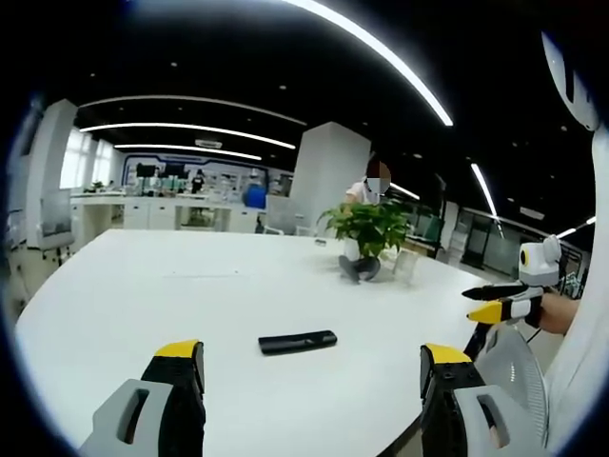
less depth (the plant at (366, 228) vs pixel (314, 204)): plant at (366, 228)
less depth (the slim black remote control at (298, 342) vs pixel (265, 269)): slim black remote control at (298, 342)
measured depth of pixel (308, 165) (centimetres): 276.3
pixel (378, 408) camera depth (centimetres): 22.0
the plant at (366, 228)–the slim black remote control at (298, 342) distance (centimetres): 54.1
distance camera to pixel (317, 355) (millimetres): 333
